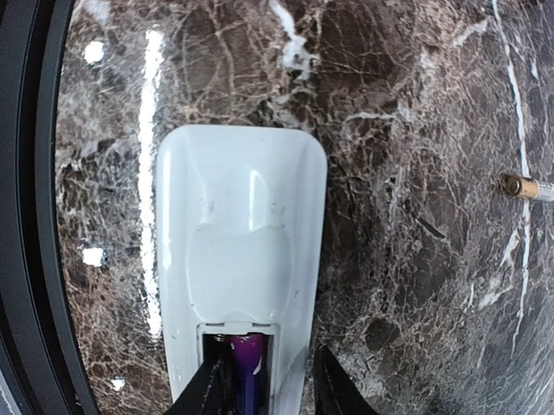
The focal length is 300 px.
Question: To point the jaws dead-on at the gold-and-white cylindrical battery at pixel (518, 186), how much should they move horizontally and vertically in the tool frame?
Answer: Move the gripper 11.3 cm right and 5.2 cm up.

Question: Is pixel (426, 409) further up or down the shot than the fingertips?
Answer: In the shot, pixel (426, 409) appears further down.

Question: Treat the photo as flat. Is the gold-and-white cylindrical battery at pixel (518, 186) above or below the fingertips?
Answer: In the photo, the gold-and-white cylindrical battery at pixel (518, 186) is above the fingertips.

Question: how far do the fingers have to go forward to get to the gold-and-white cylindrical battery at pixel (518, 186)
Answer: Roughly 3.4 cm.

